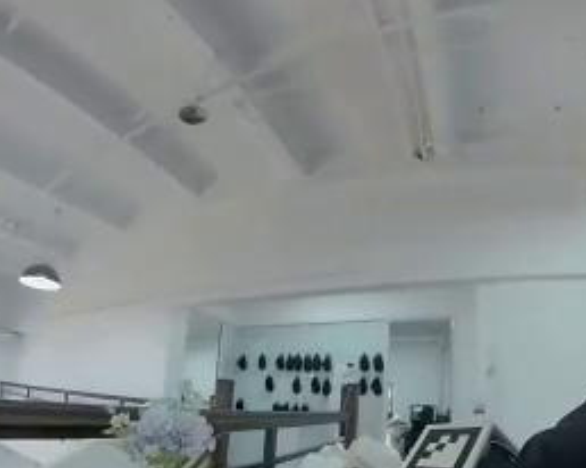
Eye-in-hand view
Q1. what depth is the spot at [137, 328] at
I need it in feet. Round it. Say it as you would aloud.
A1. Fourteen feet

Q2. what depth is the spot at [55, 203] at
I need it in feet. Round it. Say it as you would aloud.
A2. Fourteen feet

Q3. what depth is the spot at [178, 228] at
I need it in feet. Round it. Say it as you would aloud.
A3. Fifteen feet

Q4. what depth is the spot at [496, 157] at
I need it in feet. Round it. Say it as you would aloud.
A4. Eleven feet

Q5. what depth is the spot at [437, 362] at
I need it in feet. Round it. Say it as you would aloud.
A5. Sixteen feet

